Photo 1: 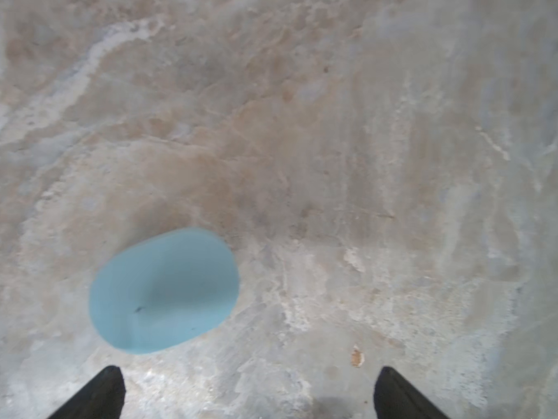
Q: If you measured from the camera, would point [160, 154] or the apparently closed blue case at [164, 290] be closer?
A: apparently closed blue case at [164, 290]
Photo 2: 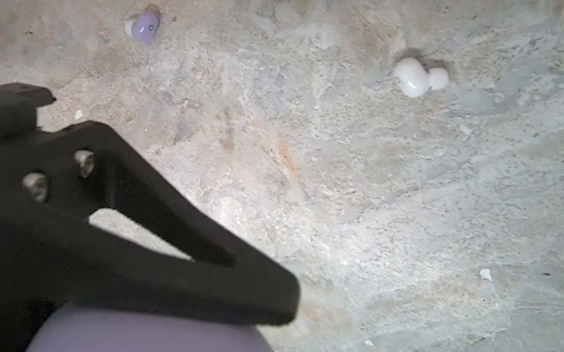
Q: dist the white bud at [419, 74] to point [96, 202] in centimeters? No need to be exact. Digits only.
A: 21
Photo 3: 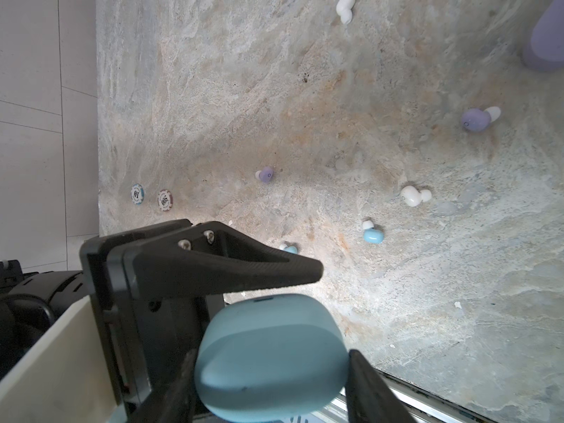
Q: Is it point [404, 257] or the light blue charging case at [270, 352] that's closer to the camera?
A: light blue charging case at [270, 352]
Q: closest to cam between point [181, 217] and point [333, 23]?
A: point [333, 23]
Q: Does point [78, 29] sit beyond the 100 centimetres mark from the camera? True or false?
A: false
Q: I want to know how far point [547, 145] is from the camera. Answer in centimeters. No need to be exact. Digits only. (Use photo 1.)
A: 17
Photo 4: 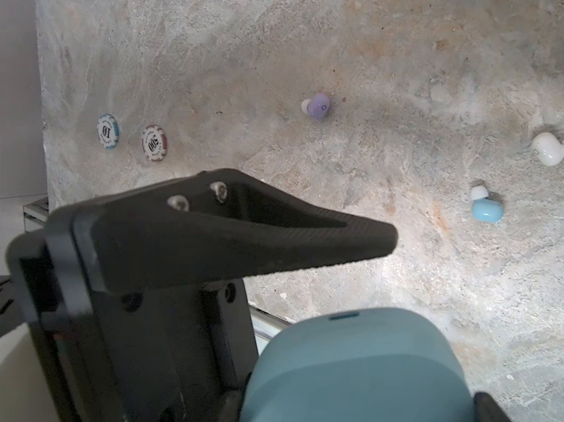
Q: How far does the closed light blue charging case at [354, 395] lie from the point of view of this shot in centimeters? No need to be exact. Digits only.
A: 8
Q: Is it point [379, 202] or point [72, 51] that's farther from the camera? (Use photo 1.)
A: point [379, 202]
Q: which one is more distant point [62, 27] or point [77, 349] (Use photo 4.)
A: point [62, 27]
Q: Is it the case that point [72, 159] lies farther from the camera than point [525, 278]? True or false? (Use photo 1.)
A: false
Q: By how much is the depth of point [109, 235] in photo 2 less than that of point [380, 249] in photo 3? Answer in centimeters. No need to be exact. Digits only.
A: 19
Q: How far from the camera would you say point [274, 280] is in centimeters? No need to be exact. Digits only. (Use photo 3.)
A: 10
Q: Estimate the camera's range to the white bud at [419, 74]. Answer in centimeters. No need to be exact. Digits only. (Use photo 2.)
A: 28
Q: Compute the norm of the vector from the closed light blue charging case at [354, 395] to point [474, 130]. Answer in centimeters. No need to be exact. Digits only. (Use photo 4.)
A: 22
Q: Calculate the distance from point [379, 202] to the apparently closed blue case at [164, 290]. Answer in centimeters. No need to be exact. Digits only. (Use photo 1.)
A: 11
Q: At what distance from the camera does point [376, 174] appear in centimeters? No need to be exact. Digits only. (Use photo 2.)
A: 31
